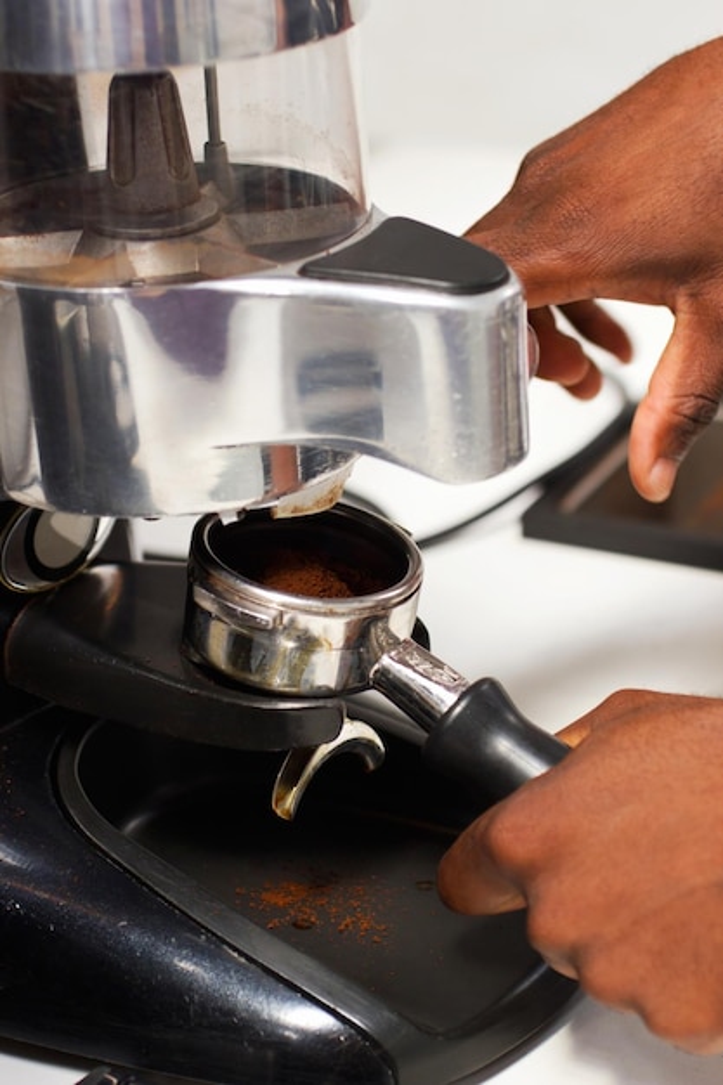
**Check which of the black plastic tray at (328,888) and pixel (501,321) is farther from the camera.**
The black plastic tray at (328,888)

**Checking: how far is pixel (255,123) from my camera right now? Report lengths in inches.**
~28.7 inches

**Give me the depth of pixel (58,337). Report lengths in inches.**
~25.9 inches

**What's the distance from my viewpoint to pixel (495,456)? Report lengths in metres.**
~0.669 metres

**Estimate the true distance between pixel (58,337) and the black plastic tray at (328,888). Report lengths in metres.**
~0.212 metres

